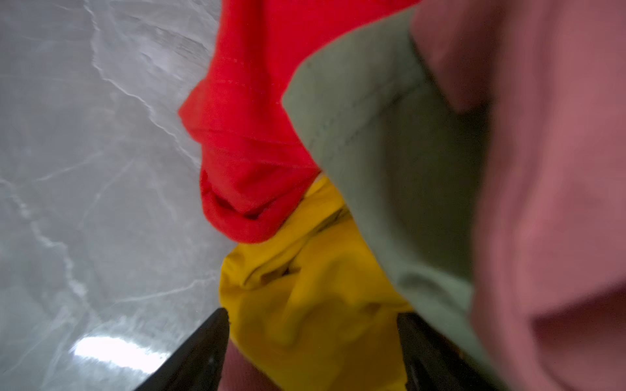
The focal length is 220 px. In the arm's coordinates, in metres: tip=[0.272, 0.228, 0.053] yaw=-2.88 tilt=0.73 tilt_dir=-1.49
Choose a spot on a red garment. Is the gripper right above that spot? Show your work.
Red garment: at (259, 168)
Spot straight below the gripper: (309, 319)
Error right in the image ≈ -0.022 m
Error up in the image ≈ 0.053 m
Image right, in the arm's axes = (cos(yaw), sin(yaw)) = (cos(-2.88), sin(-2.88)) = (-0.966, -0.259)
Image up, in the arm's axes = (-sin(yaw), cos(yaw)) = (0.259, -0.966)
Move = error right × image right + error up × image up = -0.022 × (-0.966, -0.259) + 0.053 × (0.259, -0.966) = (0.035, -0.045) m
Goal = tip + move = (0.272, 0.228) + (0.035, -0.045) = (0.307, 0.183) m
Distance to move = √(0.035² + (-0.045)²) = 0.057 m
Lined up (within 0.02 m)? 0.057 ≥ 0.02, so no
